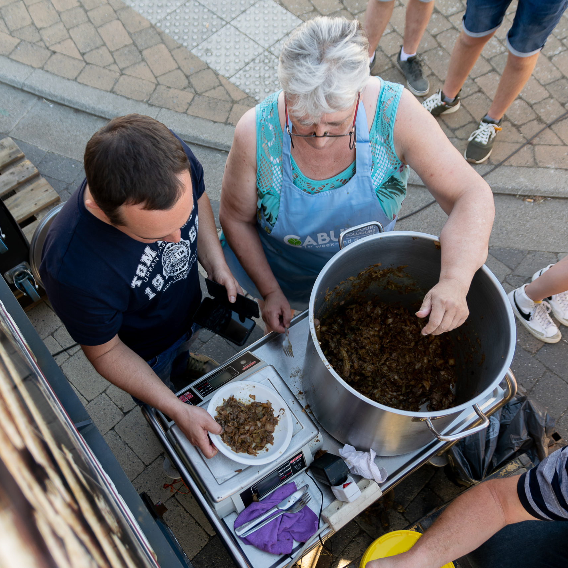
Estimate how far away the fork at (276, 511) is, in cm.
168.3
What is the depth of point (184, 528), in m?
2.818
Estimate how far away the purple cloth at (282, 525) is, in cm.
165.1
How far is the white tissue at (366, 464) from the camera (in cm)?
169.2
